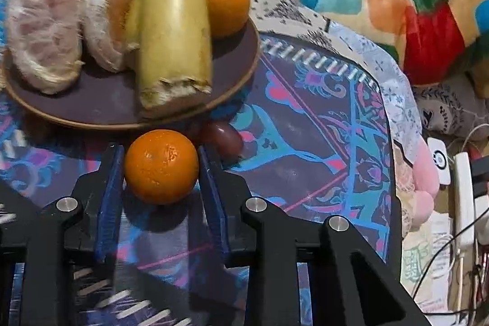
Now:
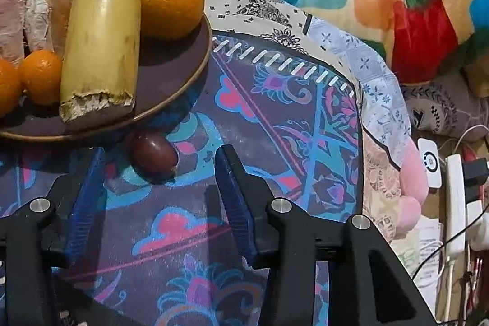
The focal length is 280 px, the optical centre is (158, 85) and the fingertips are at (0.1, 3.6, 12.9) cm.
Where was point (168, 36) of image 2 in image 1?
[218, 34]
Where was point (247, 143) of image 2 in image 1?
[298, 131]
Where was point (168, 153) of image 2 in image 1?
[235, 140]
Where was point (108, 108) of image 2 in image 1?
[193, 94]
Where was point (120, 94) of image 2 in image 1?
[202, 81]
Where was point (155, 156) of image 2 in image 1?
[224, 143]
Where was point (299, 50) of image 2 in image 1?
[331, 50]
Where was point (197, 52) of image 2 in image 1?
[248, 49]
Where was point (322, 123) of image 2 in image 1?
[357, 114]
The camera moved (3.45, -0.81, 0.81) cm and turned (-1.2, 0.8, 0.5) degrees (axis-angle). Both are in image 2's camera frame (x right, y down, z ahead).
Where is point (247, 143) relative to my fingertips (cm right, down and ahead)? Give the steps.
Match in image 1: (298, 131)
Lens distortion: too large to triangulate
Depth ≈ 15.0 cm
Right of the camera ≈ 5.1 cm
Down from the camera ≈ 3.3 cm
Offset = (right, down, depth) − fingertips = (5.1, 3.3, 15.0) − (0.1, 3.6, 12.9) = (5.0, -0.3, 2.1) cm
Between the fingers? no
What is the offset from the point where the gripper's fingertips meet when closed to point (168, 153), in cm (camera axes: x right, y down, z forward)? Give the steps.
Match in image 1: (235, 140)
Lens distortion: small
Corrected for the turn = (235, 140) rotated by (1.2, -0.8, -0.5) degrees = (231, 133)
Parallax in x = 231 − 168 = 63 px
Pixels from centre = 231 − 158 = 73 px
Depth = (focal length × move right − pixels from centre × move ahead) / parallax = (280 × 3.45 − 73 × 0.81) / 63 = (966 − 59.13) / 63 = 906.87 / 63 = 14.4 cm
Right of the camera = (x − centre x) × depth / focal length = (168 − 158) × 14.4 / 280 = 0.5 cm
Down from the camera = (y − centre y) × depth / focal length = (153 − 85) × 14.4 / 280 = 3.5 cm
Offset = (right, down, depth) − fingertips = (0.5, 3.5, 14.4) − (0.1, 3.6, 12.9) = (0.4, -0.1, 1.5) cm
Between the fingers? maybe
